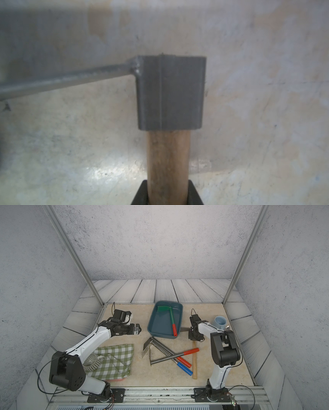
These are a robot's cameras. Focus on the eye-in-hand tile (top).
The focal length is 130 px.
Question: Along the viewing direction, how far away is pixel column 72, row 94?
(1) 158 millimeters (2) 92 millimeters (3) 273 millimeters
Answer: 2

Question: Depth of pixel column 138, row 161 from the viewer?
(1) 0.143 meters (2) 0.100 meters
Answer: 2

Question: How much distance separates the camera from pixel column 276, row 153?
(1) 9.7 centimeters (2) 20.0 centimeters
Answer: 1

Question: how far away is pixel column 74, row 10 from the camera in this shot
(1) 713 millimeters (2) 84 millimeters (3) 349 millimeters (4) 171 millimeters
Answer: 2

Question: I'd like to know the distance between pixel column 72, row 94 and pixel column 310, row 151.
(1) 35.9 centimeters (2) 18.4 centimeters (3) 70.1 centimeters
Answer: 2

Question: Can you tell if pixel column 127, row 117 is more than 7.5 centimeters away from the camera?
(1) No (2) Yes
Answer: 2

